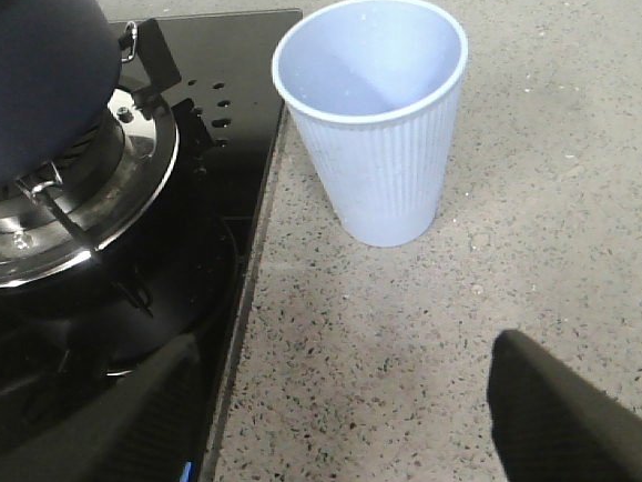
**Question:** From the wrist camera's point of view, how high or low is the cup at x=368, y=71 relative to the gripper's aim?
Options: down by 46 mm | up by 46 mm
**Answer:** up by 46 mm

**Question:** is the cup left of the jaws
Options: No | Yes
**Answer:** No

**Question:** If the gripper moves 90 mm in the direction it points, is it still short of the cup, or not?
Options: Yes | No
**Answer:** Yes

